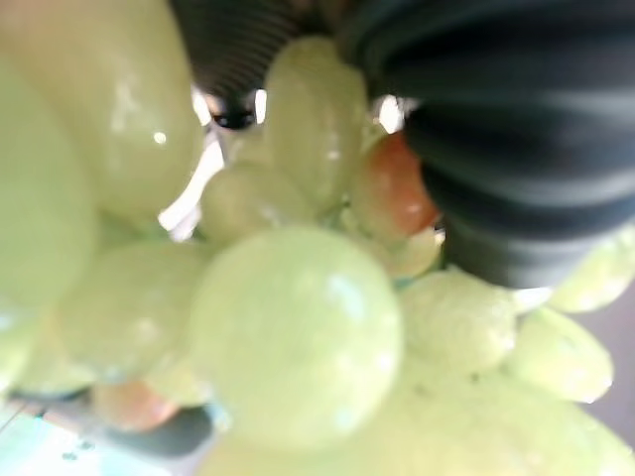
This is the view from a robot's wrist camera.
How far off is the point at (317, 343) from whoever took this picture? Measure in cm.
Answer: 5.4
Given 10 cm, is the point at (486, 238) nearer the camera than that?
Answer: Yep
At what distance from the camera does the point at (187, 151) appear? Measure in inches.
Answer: 2.7
